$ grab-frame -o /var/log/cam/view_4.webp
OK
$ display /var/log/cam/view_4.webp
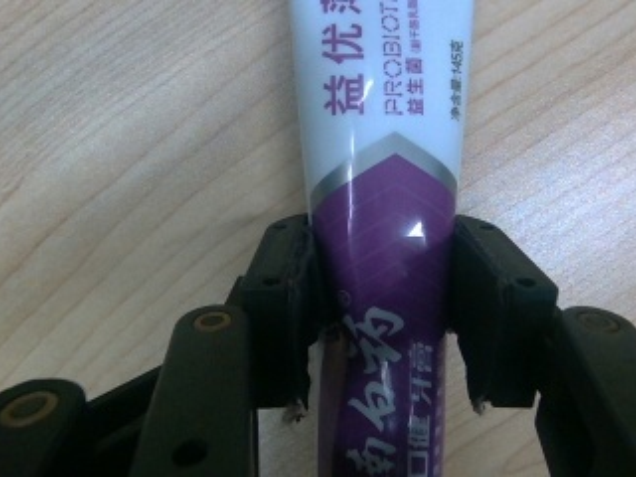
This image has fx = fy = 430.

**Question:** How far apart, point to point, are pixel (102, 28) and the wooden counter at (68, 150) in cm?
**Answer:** 3cm

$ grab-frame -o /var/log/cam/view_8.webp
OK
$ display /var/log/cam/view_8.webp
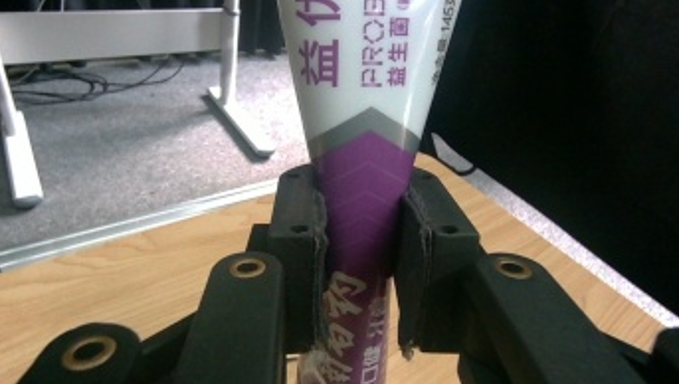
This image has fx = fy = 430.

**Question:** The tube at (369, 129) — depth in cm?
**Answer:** 8cm

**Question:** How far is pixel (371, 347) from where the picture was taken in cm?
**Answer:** 10cm

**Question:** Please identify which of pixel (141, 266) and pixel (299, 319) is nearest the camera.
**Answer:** Pixel (299, 319)

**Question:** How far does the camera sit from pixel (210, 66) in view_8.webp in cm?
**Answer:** 201cm

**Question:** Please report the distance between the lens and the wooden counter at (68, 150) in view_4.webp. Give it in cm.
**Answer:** 11cm

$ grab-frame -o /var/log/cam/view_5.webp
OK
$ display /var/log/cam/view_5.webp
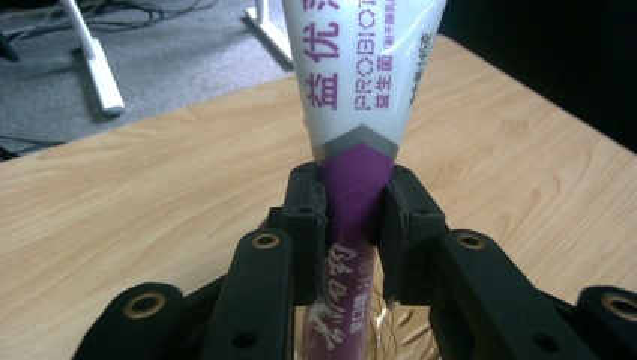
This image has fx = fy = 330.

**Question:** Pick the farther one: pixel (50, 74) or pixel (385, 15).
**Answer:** Pixel (50, 74)

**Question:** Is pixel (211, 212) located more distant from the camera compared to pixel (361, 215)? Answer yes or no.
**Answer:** Yes

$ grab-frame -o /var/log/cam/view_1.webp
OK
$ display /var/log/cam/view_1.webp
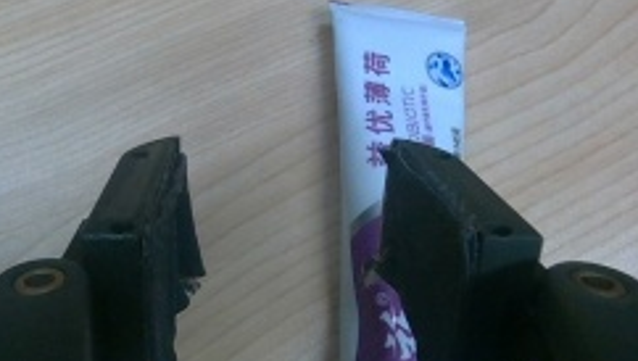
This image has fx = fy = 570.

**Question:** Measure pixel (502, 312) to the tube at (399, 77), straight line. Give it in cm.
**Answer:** 11cm

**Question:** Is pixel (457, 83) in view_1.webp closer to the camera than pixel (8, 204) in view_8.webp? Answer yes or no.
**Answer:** Yes

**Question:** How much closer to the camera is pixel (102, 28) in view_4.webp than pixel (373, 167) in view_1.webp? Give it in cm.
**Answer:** 6cm

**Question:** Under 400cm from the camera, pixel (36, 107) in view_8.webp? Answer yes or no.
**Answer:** Yes

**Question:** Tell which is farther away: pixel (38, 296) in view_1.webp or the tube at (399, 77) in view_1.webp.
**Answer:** The tube at (399, 77) in view_1.webp

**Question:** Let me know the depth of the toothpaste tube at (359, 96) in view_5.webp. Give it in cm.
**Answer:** 8cm

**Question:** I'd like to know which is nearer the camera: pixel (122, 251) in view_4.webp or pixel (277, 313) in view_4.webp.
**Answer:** Pixel (277, 313) in view_4.webp

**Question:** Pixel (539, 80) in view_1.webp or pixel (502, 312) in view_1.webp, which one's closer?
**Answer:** Pixel (502, 312) in view_1.webp

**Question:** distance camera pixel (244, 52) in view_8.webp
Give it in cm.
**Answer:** 219cm

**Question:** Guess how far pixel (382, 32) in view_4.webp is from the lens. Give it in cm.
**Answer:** 8cm

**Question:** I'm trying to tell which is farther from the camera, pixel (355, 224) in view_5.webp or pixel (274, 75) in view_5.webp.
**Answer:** Pixel (274, 75) in view_5.webp

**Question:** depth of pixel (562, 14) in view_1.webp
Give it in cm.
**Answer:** 21cm

